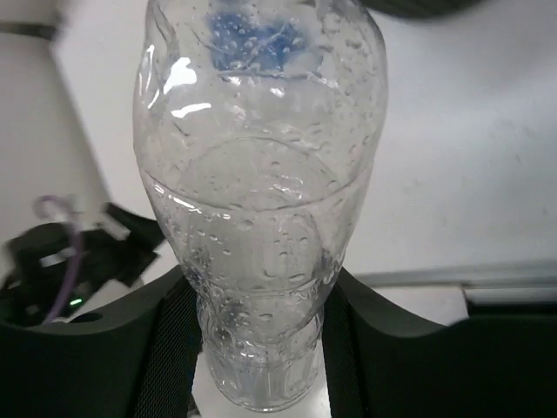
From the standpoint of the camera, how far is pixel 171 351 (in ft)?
0.288

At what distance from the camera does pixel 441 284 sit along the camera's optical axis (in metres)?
0.408

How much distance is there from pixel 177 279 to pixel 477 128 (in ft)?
1.121

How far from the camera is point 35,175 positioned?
0.815 m

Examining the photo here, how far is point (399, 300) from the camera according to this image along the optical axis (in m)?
0.448

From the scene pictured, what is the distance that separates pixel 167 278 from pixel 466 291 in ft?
1.278

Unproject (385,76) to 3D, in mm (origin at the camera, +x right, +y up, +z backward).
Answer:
(119, 153, -375)

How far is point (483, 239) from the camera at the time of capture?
0.362 meters

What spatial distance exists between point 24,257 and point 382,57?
1.533ft

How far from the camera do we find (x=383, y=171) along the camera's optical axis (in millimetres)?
410

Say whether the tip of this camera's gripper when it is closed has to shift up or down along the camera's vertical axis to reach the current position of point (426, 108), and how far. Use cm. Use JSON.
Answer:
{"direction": "up", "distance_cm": 12.9}

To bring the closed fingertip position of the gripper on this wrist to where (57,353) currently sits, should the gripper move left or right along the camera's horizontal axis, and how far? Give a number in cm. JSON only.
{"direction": "left", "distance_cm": 2.5}

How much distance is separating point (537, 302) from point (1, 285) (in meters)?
0.607

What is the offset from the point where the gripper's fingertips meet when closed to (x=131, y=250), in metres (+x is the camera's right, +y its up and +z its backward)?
(-0.219, -0.039, -0.371)

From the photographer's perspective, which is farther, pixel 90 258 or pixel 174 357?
pixel 90 258

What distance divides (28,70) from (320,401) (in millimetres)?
1009

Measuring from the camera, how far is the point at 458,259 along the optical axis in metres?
0.386

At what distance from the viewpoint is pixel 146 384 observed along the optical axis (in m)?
0.072

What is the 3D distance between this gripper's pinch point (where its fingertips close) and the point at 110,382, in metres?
0.094

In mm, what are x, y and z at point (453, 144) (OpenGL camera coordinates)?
(183, 72, -353)

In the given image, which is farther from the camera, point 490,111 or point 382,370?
point 490,111

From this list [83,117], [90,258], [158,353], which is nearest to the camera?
[158,353]

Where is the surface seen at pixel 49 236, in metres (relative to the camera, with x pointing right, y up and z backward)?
(-0.278, -0.027, -0.409)

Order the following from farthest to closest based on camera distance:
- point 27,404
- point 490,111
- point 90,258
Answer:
point 90,258 → point 490,111 → point 27,404

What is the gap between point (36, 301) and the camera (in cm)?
40.6

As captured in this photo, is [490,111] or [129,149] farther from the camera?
[129,149]

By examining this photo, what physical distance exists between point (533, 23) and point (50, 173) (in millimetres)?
962
